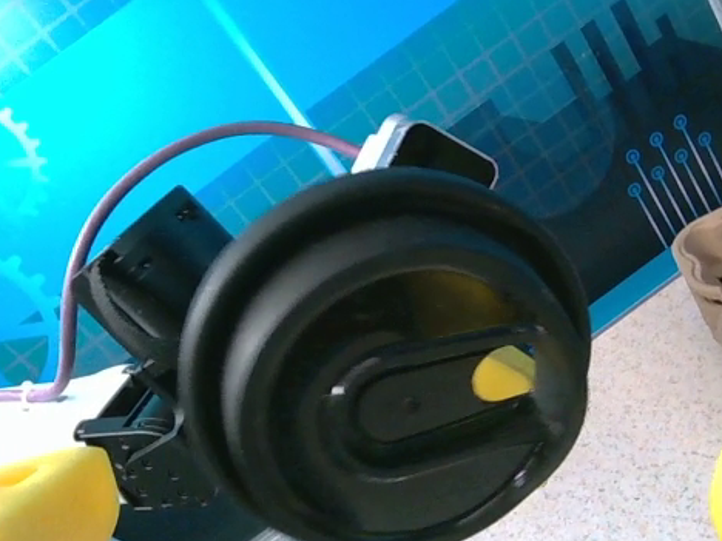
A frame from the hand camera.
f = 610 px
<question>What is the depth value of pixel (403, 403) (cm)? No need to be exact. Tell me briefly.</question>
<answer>12 centimetres.</answer>
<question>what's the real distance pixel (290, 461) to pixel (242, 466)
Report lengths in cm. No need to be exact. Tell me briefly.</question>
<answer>roughly 1 centimetre</answer>
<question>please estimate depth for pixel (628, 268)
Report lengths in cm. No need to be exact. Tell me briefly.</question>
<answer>Roughly 77 centimetres.</answer>
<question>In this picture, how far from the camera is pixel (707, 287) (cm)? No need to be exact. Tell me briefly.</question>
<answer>It's 49 centimetres away.</answer>
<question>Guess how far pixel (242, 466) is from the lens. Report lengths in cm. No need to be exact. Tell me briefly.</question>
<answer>Around 11 centimetres.</answer>
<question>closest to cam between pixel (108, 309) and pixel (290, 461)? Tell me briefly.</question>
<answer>Closer: pixel (290, 461)</answer>
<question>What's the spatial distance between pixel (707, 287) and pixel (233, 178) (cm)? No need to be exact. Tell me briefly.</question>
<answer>49 centimetres</answer>
